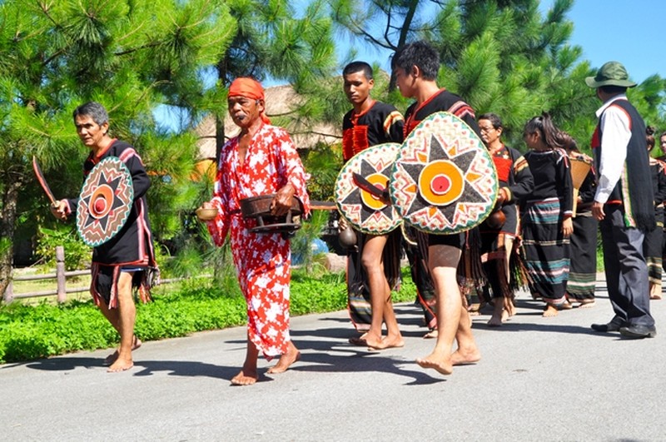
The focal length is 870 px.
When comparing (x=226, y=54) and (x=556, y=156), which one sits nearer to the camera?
(x=556, y=156)

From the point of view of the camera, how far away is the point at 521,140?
1523cm

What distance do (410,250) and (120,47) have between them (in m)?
3.18

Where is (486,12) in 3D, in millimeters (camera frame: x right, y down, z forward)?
(2502, -3403, 14211)

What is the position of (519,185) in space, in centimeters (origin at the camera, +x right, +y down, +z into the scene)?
(148, -28, 693)

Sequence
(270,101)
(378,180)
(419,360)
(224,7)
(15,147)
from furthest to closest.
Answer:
(270,101) → (224,7) → (15,147) → (378,180) → (419,360)

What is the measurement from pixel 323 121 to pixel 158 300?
10.6ft

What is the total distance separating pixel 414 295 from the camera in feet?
36.5

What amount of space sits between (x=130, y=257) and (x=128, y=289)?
0.73 feet

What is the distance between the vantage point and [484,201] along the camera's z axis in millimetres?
4785

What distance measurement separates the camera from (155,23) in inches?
309

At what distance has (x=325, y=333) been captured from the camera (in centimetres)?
769

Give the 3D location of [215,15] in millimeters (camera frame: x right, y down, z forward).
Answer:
(-1160, -2025, 8594)

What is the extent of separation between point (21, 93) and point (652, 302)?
6553 mm

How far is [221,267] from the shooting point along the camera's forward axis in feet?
33.5

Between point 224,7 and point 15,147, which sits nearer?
point 15,147

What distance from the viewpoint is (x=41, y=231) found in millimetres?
9422

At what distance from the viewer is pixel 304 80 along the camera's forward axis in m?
10.3

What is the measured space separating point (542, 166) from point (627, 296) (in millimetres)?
2419

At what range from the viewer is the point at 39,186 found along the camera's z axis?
841cm

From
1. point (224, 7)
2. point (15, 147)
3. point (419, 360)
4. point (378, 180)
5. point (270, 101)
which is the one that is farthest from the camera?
point (270, 101)

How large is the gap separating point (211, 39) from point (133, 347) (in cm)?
300

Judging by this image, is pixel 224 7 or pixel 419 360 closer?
pixel 419 360
